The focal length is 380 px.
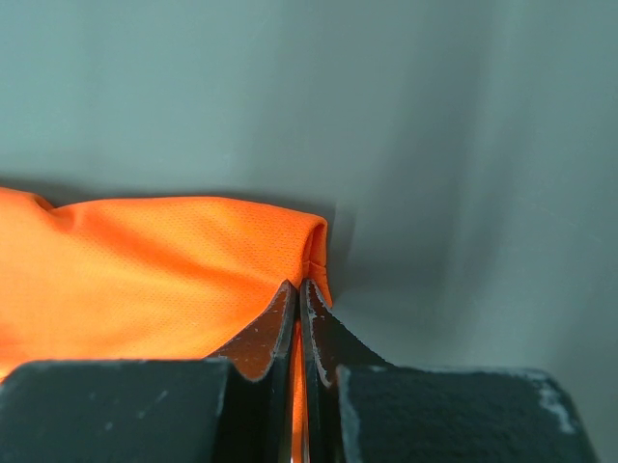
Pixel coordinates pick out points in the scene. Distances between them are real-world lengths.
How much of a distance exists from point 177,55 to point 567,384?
0.19m

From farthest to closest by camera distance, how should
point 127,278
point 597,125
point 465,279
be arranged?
point 127,278 → point 465,279 → point 597,125

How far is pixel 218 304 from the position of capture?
6.19 inches

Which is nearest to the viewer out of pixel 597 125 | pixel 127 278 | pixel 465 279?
pixel 597 125

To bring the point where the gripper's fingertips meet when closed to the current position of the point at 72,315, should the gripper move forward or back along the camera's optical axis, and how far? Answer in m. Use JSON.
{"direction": "forward", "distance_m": 0.037}

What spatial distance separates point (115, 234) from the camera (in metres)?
0.17

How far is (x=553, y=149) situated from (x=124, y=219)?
16.7 centimetres

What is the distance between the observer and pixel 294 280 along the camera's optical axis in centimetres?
14.4

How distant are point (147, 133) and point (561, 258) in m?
0.17

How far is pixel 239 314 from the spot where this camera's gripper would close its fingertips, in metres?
0.03

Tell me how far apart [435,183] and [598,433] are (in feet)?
0.34

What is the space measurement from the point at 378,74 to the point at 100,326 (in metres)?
0.17

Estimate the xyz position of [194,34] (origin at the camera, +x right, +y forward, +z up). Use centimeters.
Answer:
(-4.5, 14.6, 7.8)

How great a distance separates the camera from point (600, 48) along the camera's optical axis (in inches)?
4.21

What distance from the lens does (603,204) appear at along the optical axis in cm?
11.5

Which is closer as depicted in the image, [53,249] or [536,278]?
[536,278]

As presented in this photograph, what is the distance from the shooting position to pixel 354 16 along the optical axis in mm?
126

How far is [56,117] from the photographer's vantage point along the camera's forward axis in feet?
0.59

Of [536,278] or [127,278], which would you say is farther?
[127,278]

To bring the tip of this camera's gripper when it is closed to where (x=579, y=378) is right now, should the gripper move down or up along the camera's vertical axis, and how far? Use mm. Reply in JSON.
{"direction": "down", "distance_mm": 29}

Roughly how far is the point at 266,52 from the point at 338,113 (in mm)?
35

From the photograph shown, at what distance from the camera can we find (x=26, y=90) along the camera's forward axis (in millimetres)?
181

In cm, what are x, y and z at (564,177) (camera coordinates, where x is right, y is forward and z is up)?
(8.0, 11.7, 1.8)

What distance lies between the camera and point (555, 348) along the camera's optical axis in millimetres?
129

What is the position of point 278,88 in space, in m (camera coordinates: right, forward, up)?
(-0.011, 0.140, 0.054)

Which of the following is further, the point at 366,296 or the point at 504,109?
the point at 366,296

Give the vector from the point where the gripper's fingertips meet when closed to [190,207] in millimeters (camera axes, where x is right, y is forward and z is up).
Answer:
(-45, 6, 31)
